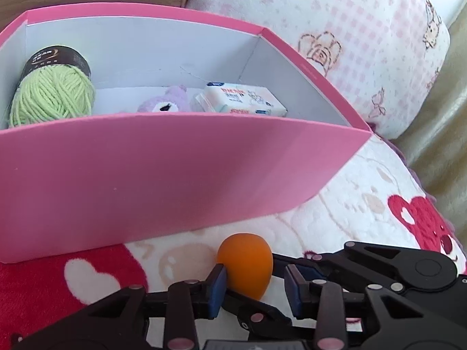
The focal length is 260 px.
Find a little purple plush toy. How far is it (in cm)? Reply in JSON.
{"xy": [174, 99], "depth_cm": 21.6}
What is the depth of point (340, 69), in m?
0.373
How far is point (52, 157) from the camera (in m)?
0.077
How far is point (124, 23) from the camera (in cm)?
18.1
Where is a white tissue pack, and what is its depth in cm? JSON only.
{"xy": [218, 98], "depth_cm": 21.7}
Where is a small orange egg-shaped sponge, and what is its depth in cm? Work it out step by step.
Location: (244, 254)
Edges: (234, 290), (256, 235)
Apparent size = √((256 − 234)² + (290 − 235)²) = 59 px
True size ≈ 3.8 cm
Distance from the camera = focal length × true size ÷ apparent size = 260 × 3.8 ÷ 59 = 16.7 cm
